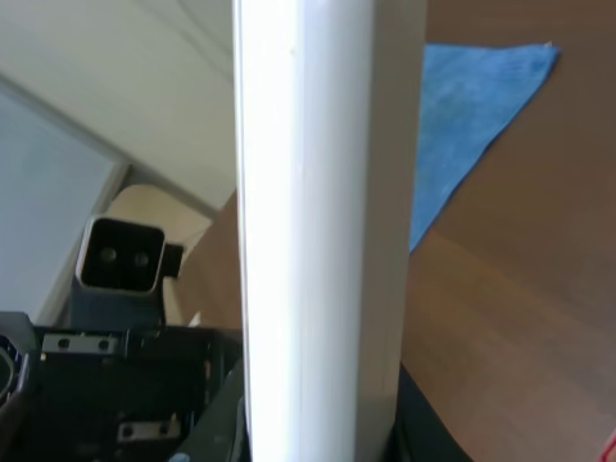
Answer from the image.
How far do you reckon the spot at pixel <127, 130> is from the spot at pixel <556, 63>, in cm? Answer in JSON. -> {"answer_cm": 140.6}
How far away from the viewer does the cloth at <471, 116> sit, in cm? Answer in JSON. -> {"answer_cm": 48.9}
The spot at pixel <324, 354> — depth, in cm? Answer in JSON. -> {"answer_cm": 5.9}
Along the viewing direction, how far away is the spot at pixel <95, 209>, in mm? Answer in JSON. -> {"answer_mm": 1241}
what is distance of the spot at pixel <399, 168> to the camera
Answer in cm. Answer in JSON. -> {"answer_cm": 6.0}
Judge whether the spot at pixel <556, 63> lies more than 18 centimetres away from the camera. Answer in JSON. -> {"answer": true}
